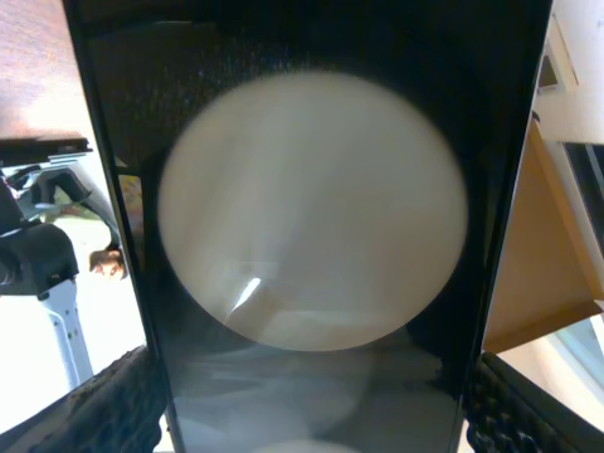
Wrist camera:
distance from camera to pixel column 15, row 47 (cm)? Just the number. 31.5
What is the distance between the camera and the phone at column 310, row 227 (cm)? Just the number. 7.7
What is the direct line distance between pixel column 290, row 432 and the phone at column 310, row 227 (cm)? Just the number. 5.5
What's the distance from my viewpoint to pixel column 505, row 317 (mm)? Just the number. 959
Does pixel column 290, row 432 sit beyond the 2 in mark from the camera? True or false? True.
